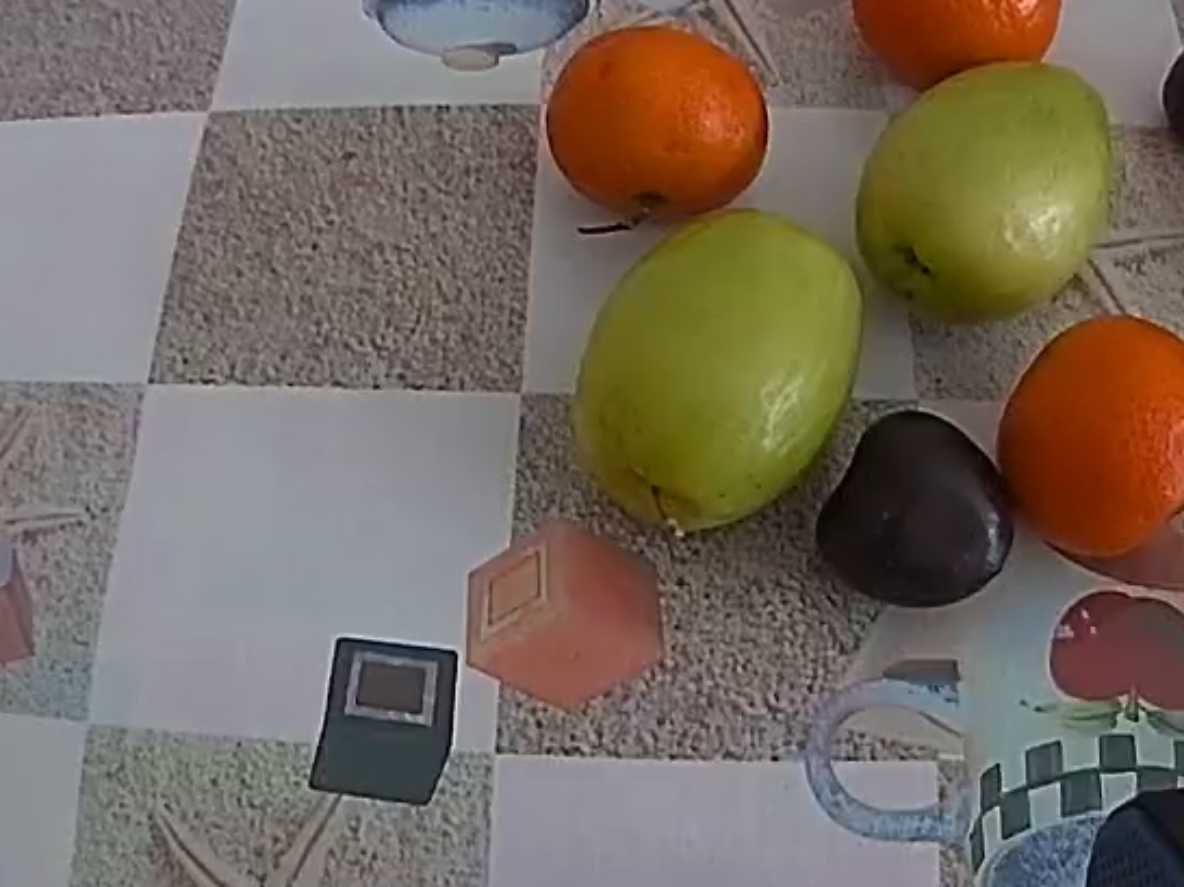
The span of the green fruit at (712, 384) from edge to edge is 0.04 m.
